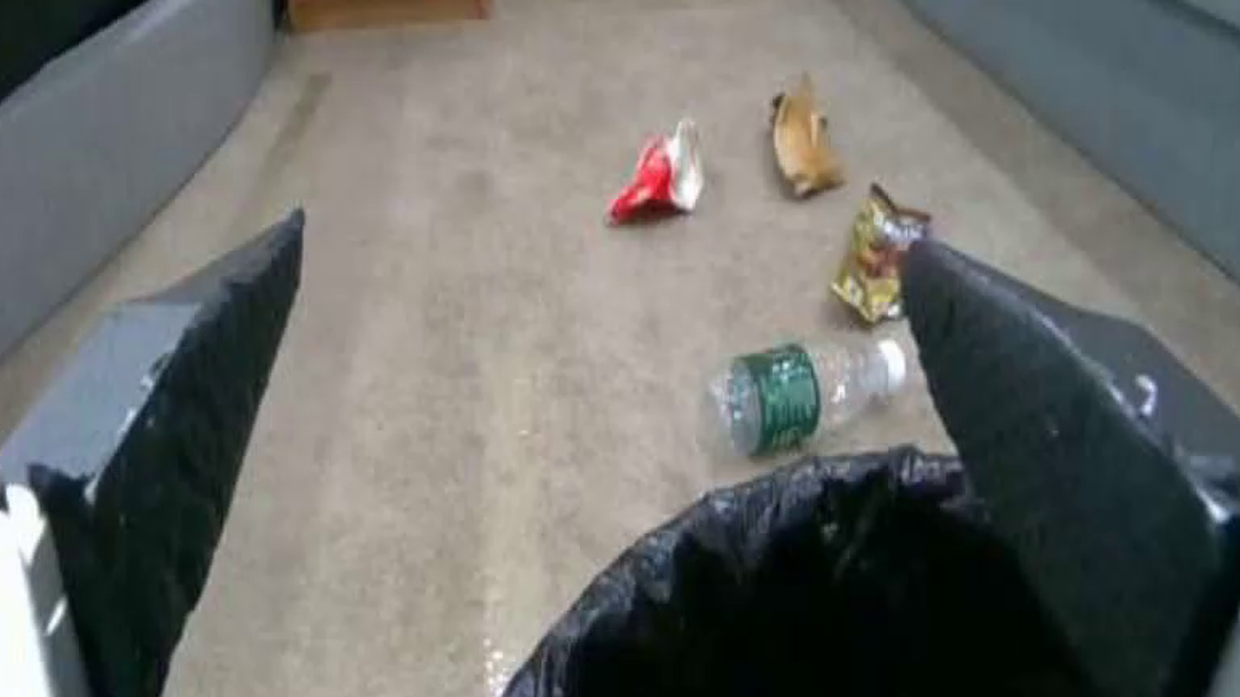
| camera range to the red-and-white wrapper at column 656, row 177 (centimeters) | 93.8 |
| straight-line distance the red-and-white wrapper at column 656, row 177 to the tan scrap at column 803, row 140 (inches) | 8.6 |
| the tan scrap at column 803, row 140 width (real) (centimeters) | 7.7 |
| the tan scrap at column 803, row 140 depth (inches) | 39.7 |
